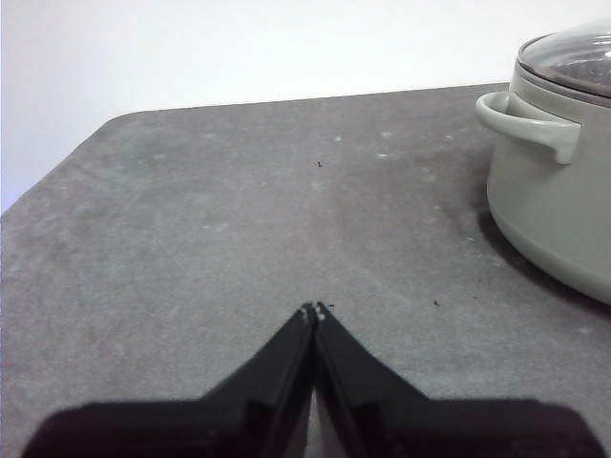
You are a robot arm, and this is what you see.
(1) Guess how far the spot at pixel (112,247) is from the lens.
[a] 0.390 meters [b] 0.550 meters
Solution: [a]
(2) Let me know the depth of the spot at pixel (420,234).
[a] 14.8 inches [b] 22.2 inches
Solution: [a]
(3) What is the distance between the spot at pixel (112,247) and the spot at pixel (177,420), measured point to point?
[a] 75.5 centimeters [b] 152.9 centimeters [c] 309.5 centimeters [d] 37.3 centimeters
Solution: [d]
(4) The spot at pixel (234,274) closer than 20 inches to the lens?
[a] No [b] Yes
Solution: [b]
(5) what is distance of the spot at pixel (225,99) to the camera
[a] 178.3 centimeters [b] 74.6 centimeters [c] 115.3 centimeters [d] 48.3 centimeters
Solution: [b]
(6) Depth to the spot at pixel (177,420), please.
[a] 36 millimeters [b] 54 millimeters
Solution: [b]
